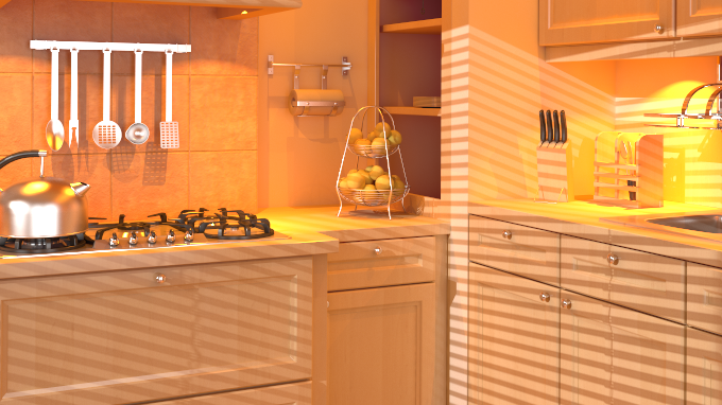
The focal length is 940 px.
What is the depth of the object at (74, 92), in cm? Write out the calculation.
Opposite edges: (73, 48), (73, 149)
Physical size ≈ 31.6 cm
Size in the image = 149 - 48 = 101 px
Distance = focal length * physical size / size in the image = 940 * 31.6 / 101 = 294.1 cm
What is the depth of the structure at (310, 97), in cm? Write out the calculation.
Opposite edges: (268, 55), (342, 111)
Physical size ≈ 33.8 cm
Size in the image = sqrt((342 - 268)^2 + (111 - 55)^2) = 93 px
Distance = focal length * physical size / size in the image = 940 * 33.8 / 93 = 341.6 cm
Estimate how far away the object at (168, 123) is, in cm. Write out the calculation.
Opposite edges: (166, 49), (169, 148)
Physical size ≈ 32.3 cm
Size in the image = sqrt((169 - 166)^2 + (148 - 49)^2) = 99 px
Distance = focal length * physical size / size in the image = 940 * 32.3 / 99 = 306.7 cm
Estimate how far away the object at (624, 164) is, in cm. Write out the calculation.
Opposite edges: (628, 132), (628, 207)
Physical size ≈ 23.5 cm
Size in the image = 207 - 132 = 75 px
Distance = focal length * physical size / size in the image = 940 * 23.5 / 75 = 294.5 cm
